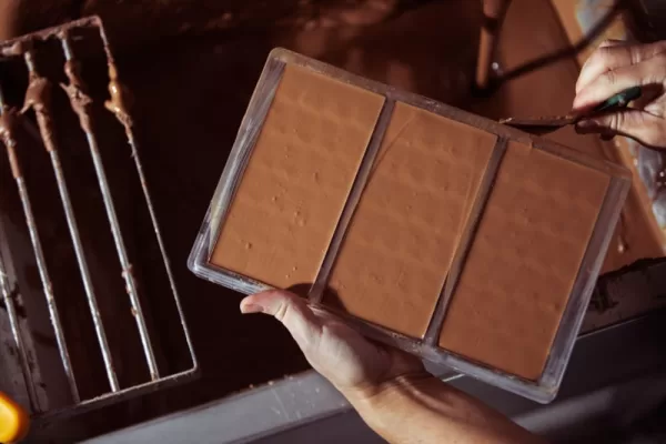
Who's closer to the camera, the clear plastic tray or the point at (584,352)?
clear plastic tray

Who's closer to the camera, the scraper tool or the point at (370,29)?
scraper tool

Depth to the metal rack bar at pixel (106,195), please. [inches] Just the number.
31

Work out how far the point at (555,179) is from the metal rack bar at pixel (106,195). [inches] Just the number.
14

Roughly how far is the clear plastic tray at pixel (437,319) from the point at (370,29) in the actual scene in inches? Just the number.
16

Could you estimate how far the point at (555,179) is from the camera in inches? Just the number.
28

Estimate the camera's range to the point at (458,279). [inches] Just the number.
27

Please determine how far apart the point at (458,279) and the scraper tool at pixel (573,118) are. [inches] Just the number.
6

